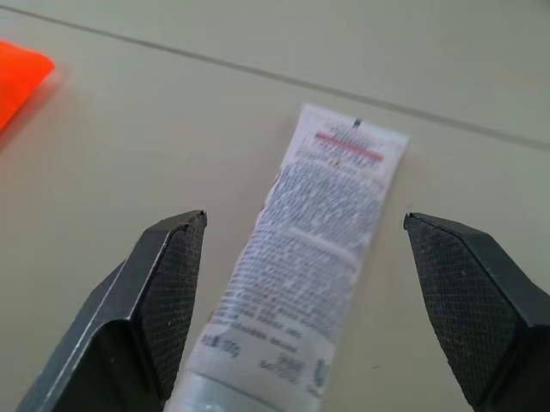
the point at (340,145) distance from lens	0.173m
depth difference (the point at (253,325) farther than the point at (168,290))	0.051m
proximity winner the point at (406,155) vs the white tube near (313,265)	The white tube near (313,265)
the point at (315,180) depth beyond the point at (510,279)	0.097m
viewer distance to the point at (452,315)	0.075m
estimated 3D distance, the point at (510,279) to the white tube near (313,265)	0.078m
